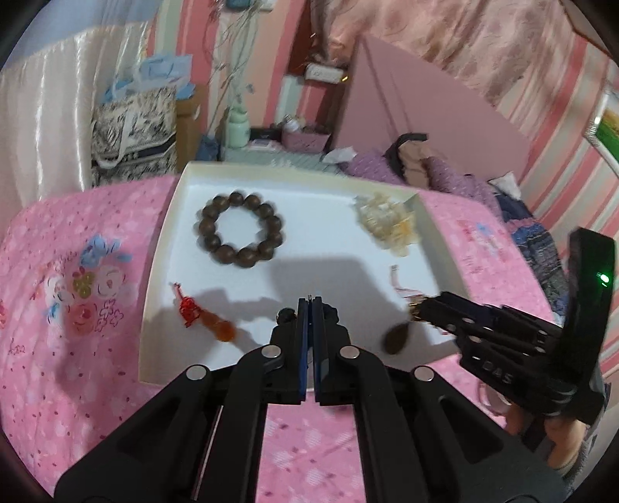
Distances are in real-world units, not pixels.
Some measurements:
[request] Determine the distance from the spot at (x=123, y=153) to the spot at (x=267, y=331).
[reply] 0.529 m
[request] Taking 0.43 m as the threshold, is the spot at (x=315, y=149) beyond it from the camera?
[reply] yes
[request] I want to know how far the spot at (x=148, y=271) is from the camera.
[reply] 0.188 m
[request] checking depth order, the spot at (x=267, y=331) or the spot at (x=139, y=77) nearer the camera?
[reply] the spot at (x=267, y=331)
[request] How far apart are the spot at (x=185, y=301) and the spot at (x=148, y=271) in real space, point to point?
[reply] 0.057 m
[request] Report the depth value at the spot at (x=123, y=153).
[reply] 0.400 m
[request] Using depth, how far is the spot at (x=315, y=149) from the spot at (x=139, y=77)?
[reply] 0.743 m
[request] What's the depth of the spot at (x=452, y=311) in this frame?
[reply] 0.152 m
